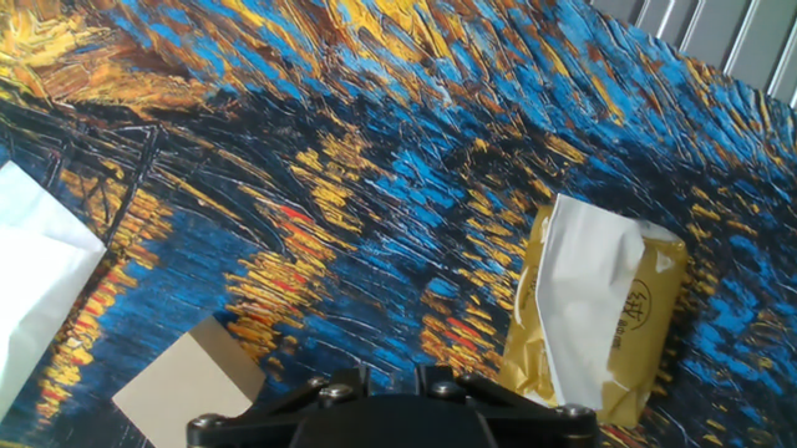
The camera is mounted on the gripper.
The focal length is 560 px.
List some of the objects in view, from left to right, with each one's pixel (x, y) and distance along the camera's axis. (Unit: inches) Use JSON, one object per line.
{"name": "white paper bag", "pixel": [47, 255], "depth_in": 14.7}
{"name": "beige cardboard box", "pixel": [204, 371], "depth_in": 13.2}
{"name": "white paper bag", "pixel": [592, 255], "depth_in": 13.5}
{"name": "gold tissue pack", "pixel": [638, 341], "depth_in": 14.1}

